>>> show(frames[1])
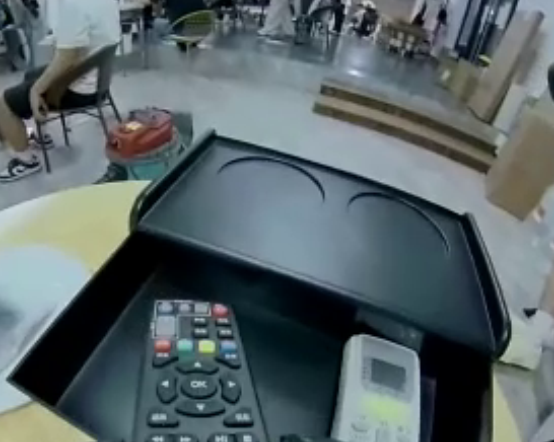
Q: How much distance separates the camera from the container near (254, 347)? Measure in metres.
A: 0.189 m
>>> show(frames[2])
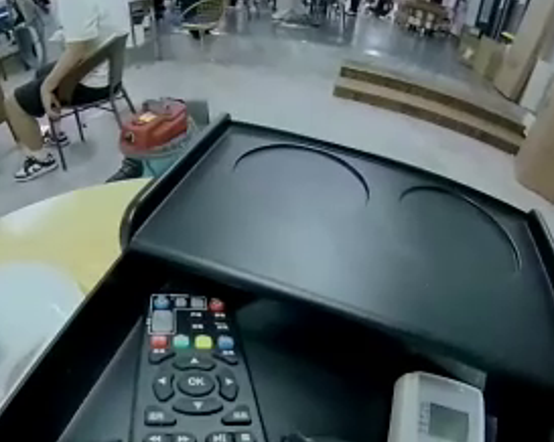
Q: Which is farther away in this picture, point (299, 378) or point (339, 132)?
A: point (339, 132)
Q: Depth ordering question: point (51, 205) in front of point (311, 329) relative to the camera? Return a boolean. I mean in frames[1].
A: false
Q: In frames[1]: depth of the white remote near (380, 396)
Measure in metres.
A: 0.166 m
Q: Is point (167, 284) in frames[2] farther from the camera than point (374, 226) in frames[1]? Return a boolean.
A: false
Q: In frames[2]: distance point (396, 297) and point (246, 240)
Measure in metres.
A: 0.073 m
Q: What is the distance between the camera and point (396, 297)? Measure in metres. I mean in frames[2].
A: 0.136 m
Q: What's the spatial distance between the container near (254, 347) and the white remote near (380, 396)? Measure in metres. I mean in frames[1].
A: 0.084 m
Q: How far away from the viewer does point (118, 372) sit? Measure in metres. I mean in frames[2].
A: 0.139 m
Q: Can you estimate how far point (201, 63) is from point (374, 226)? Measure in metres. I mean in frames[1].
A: 3.841 m
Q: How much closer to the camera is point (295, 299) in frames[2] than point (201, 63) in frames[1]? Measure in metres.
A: 3.347 m
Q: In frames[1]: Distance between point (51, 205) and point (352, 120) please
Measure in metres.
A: 2.994 m
